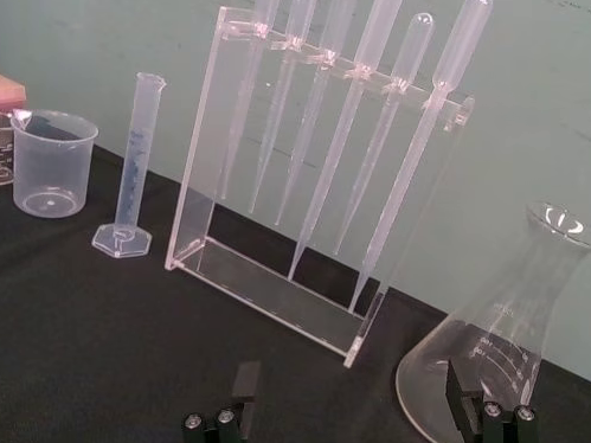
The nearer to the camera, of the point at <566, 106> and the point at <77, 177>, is the point at <77, 177>.
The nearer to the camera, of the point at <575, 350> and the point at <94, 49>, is the point at <575, 350>.
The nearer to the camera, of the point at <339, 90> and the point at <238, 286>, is the point at <238, 286>.
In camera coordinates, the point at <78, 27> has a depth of 0.776 m.
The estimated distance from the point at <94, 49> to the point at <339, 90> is 0.428 m.
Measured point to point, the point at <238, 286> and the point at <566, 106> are 0.442 m apart.
